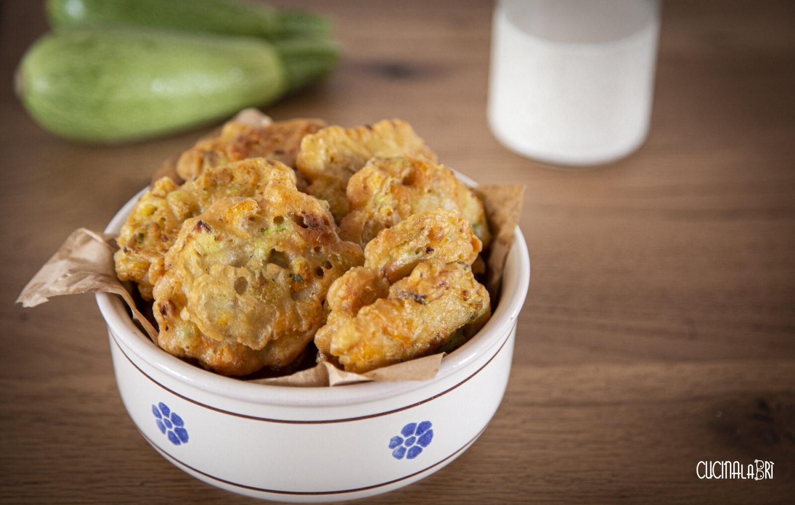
| depth to the stack of fritters at x=296, y=252 | 0.449 meters |
| the golden brown fritter at x=250, y=280 z-depth | 0.442 meters |
| the green zucchini at x=157, y=80 depth | 0.690 meters |
| distance the golden brown fritter at x=250, y=280 to the stack of fritters at x=296, y=252 | 0.018 meters |
| Euclidean distance the green zucchini at x=157, y=80 to pixel x=671, y=20 | 0.331 meters |
| direct distance pixel x=777, y=70–pixel x=137, y=75 | 0.365 meters |
